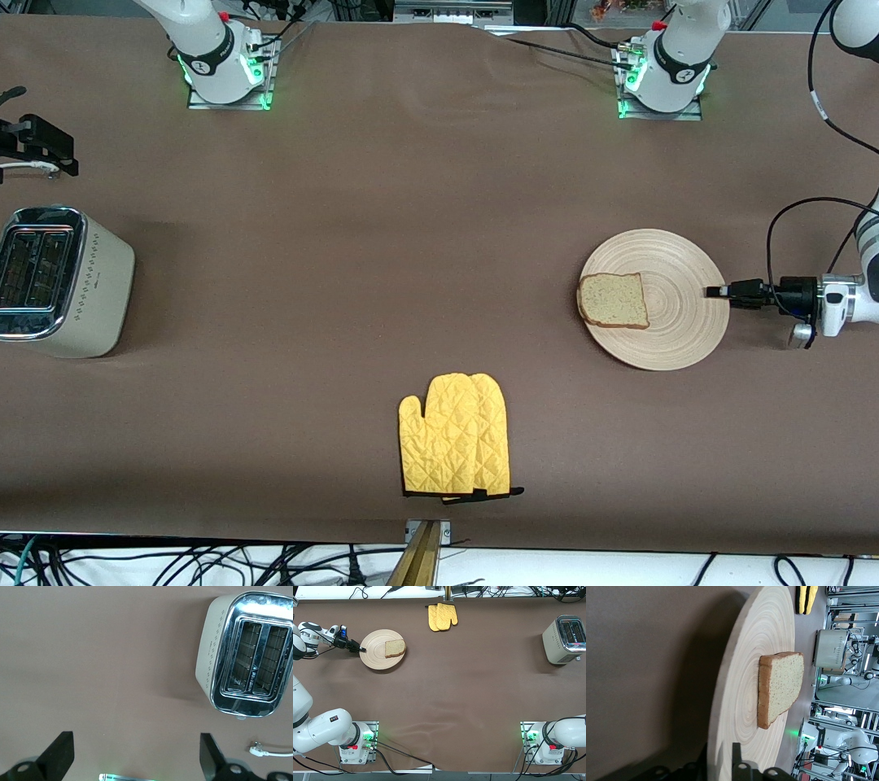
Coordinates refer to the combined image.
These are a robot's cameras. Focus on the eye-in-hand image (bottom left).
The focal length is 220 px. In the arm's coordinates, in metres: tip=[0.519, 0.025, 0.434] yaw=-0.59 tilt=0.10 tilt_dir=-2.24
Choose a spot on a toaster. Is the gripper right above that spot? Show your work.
Toaster: pixel (254, 662)
Where the gripper would land: (148, 647)
Gap right in the picture ~ 0.212 m
Gap up in the picture ~ -0.004 m
Picture right, in the arm's axes = (cos(yaw), sin(yaw)) = (cos(-0.59), sin(-0.59)) = (0.831, -0.556)
Picture up, in the arm's axes = (-sin(yaw), cos(yaw)) = (0.556, 0.831)
Move = gap right * picture right + gap up * picture up = 0.212 * (0.831, -0.556) + (-0.004) * (0.556, 0.831) = (0.174, -0.121) m
New position = tip + move = (0.519, 0.025) + (0.174, -0.121) = (0.693, -0.096) m
Distance to move = sqrt(0.174**2 + (-0.121)**2) = 0.212 m
Lined up (within 0.02 m)? 0.212 >= 0.02, so no
